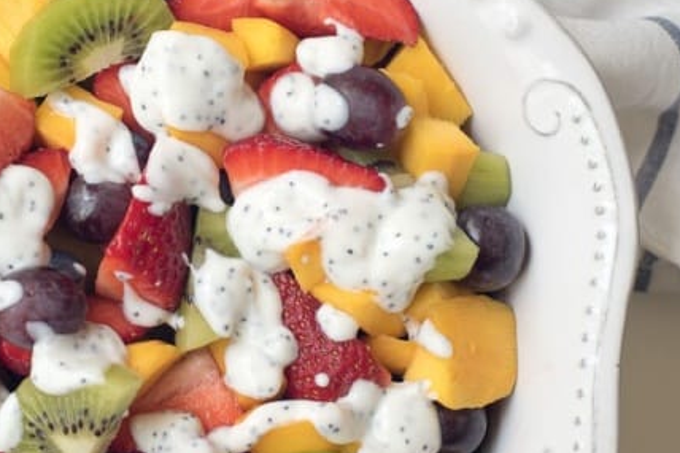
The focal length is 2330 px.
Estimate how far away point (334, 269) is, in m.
0.489
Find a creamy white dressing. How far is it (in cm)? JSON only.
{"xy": [348, 229], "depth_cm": 48.5}
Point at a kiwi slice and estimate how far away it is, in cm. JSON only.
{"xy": [67, 436], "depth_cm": 48.2}
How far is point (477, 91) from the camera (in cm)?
50.8
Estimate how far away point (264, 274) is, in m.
0.495
